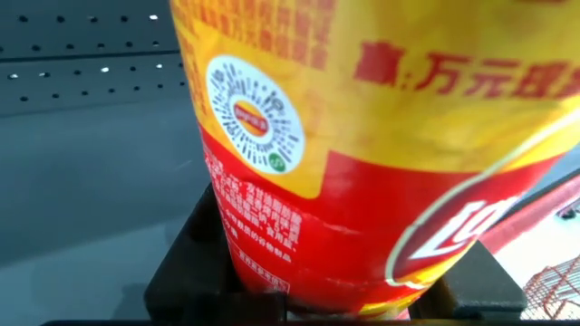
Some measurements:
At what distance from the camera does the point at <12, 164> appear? 24.1 cm
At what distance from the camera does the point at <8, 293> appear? 18.3 cm
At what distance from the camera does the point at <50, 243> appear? 20.9 cm
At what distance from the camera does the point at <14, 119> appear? 27.0 cm
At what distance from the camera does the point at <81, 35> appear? 27.4 cm
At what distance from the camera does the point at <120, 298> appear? 19.6 cm
